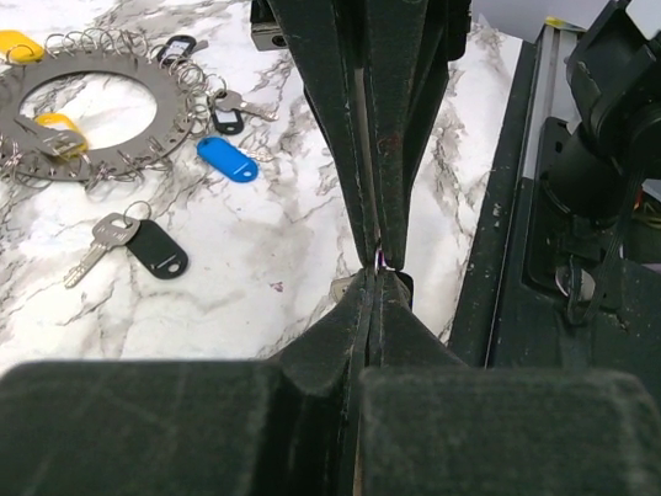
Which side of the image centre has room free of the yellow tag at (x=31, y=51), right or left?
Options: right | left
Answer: right
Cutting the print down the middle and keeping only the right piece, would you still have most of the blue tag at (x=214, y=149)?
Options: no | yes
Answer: no
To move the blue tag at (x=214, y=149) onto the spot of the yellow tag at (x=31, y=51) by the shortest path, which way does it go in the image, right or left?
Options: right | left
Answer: left
